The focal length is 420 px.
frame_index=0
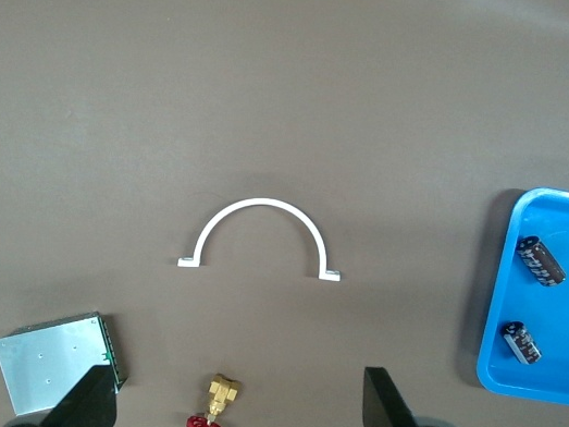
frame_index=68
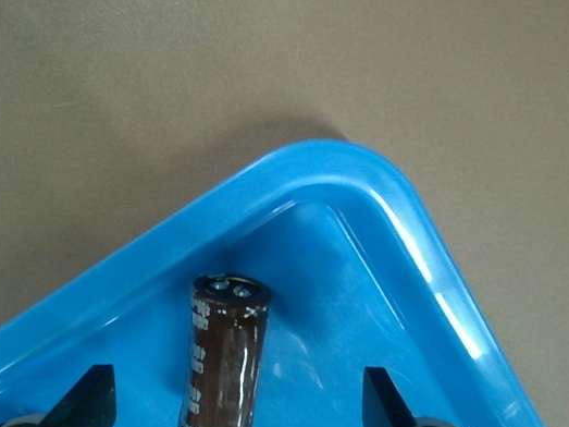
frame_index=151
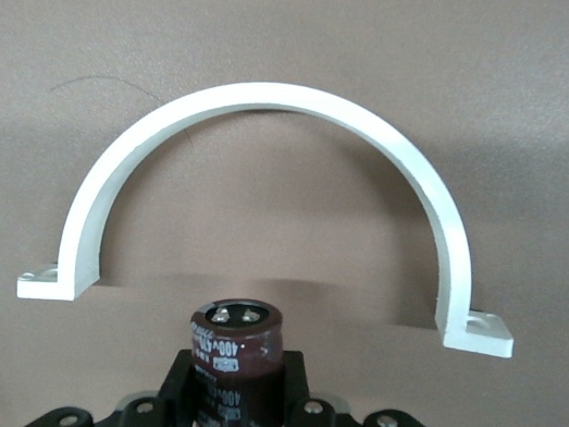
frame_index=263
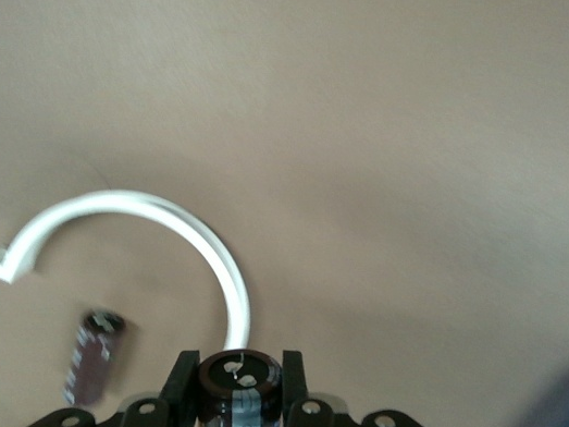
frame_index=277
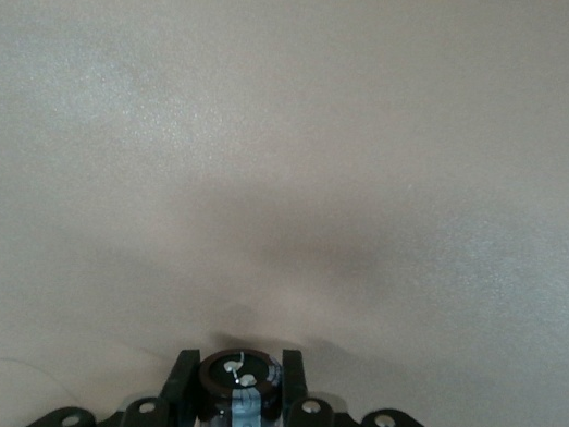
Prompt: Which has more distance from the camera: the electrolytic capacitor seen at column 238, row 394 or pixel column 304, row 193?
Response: Pixel column 304, row 193

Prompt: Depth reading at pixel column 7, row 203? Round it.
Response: Roughly 17 centimeters

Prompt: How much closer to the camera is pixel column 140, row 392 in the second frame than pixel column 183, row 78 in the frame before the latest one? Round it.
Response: 8 centimeters

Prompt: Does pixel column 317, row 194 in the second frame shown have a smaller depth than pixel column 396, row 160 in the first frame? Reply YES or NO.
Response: YES

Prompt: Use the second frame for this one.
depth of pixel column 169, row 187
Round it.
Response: Roughly 16 centimeters

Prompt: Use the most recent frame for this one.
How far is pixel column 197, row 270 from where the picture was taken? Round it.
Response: Roughly 18 centimeters

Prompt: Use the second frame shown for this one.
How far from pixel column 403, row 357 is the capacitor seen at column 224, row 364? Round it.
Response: Roughly 8 centimeters

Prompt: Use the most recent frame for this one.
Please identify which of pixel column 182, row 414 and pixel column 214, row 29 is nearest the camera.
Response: Pixel column 182, row 414

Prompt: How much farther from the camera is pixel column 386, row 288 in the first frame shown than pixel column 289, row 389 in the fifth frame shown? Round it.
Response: 42 centimeters

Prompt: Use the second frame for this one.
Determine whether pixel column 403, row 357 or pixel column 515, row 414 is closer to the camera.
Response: Pixel column 515, row 414

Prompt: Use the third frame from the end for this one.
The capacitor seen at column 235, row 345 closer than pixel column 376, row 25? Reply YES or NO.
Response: YES

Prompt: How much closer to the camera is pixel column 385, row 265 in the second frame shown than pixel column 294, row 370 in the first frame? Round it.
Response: 38 centimeters

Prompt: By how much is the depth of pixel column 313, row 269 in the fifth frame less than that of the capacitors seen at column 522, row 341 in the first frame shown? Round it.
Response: 35 centimeters

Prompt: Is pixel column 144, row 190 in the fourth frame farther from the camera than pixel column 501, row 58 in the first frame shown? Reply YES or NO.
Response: NO

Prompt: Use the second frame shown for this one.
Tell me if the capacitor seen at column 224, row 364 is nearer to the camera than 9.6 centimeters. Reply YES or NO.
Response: NO

